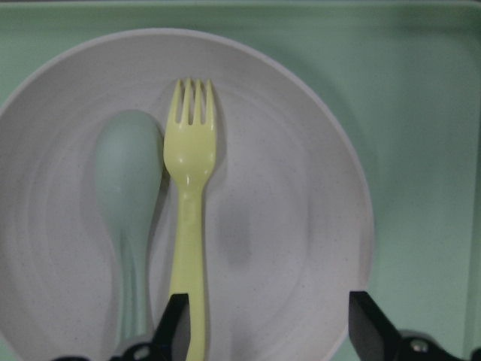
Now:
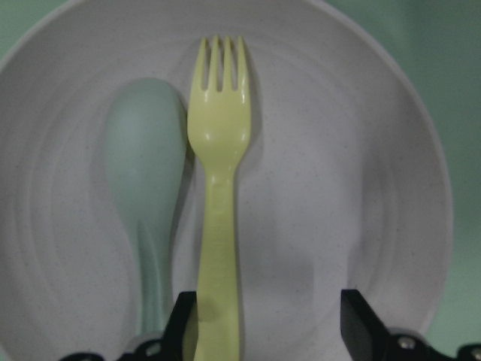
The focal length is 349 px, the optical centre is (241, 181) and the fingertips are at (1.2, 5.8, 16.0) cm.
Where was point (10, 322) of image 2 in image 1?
[9, 314]
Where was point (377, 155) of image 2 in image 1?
[319, 178]
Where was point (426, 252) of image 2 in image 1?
[355, 258]
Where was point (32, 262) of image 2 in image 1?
[28, 262]
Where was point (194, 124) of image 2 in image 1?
[169, 150]
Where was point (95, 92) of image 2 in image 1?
[86, 120]
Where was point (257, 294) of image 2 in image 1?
[221, 291]
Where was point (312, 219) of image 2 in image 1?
[267, 230]
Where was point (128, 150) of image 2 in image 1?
[114, 170]
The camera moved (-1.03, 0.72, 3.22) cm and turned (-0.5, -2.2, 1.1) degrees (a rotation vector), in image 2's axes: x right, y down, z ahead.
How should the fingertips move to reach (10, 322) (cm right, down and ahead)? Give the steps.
In image 1: (9, 314)
Lens distortion: small
With the camera's turn undone = (9, 314) rotated by (0.5, 2.2, -1.1) degrees = (31, 312)
Parallax in x = 31 - 10 = 21 px
Pixels from centre = 31 - 241 = -210 px
Depth = (focal length × move right - pixels from centre × move ahead) / parallax = (349 × (-1.03) - (-210) × 3.22) / 21 = (-359.47 - (-676.2)) / 21 = 316.73 / 21 = 15.1 cm
Right of the camera = (x - centre x) × depth / focal length = (10 - 241) × 15.1 / 349 = -10.0 cm
Down from the camera = (y - centre y) × depth / focal length = (322 - 181) × 15.1 / 349 = 6.1 cm
From the fingertips = (right, down, depth) - fingertips = (-10.0, 6.1, 15.1) - (1.2, 5.8, 16.0) = (-11.2, 0.3, -0.9) cm
Is that point where the fingertips would close? no
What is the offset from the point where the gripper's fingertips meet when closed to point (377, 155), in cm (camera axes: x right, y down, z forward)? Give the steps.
In image 1: (319, 178)
Lens distortion: small
With the camera's turn undone = (319, 178) rotated by (0.5, 2.2, -1.1) degrees = (333, 173)
Parallax in x = 333 - 377 = -44 px
Pixels from centre = 333 - 241 = 92 px
Depth = (focal length × move right - pixels from centre × move ahead) / parallax = (349 × (-1.03) - 92 × 3.22) / (-44) = (-359.47 - 296.24) / (-44) = -655.71 / (-44) = 14.9 cm
Right of the camera = (x - centre x) × depth / focal length = (377 - 241) × 14.9 / 349 = 5.8 cm
Down from the camera = (y - centre y) × depth / focal length = (155 - 181) × 14.9 / 349 = -1.1 cm
From the fingertips = (right, down, depth) - fingertips = (5.8, -1.1, 14.9) - (1.2, 5.8, 16.0) = (4.6, -6.9, -1.1) cm
Is that point where the fingertips would close? no
